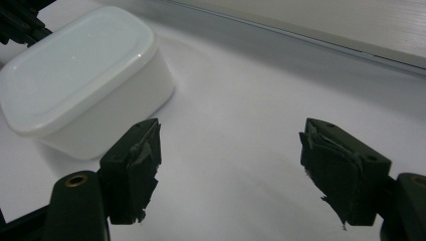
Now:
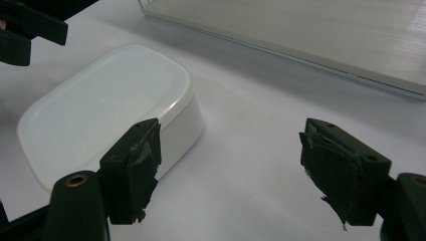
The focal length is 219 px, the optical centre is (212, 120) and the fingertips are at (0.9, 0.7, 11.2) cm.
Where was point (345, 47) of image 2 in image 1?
[359, 23]
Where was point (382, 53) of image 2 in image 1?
[402, 29]
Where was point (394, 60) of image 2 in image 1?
[416, 37]
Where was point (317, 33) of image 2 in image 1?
[327, 8]
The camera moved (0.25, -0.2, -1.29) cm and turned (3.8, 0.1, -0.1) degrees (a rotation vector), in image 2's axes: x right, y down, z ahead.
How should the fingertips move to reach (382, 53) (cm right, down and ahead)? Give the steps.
Same point in image 1: (402, 29)
Lens distortion: small
Without the rotation = (402, 29) rotated by (-3.8, -0.1, 0.1) degrees = (397, 46)
Shift in x = 397 - 382 = 15 px
Pixels from centre = 397 - 212 = 185 px
Depth = (focal length * move right - pixels from centre * move ahead) / shift = (219 * 0.25 - 185 * (-1.29)) / 15 = (54.75 - (-238.65)) / 15 = 293.4 / 15 = 19.6 cm
Right of the camera ≈ 15.4 cm
Down from the camera ≈ -6.0 cm
Offset = (right, down, depth) - fingertips = (15.4, -6.0, 19.6) - (0.9, 0.7, 11.2) = (14.5, -6.7, 8.4) cm
Would closing now pinch that exact spot? no
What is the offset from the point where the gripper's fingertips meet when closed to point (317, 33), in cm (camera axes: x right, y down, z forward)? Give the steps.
Same point in image 1: (327, 8)
Lens distortion: small
Without the rotation = (327, 8) rotated by (-3.8, -0.1, 0.1) degrees = (323, 26)
Shift in y = 26 - 33 = -7 px, too small to triangulate
Depth ≈ 23.7 cm
Right of the camera ≈ 11.5 cm
Down from the camera ≈ -9.5 cm
Offset = (right, down, depth) - fingertips = (11.5, -9.5, 23.7) - (0.9, 0.7, 11.2) = (10.6, -10.2, 12.5) cm
Would closing now pinch that exact spot? no
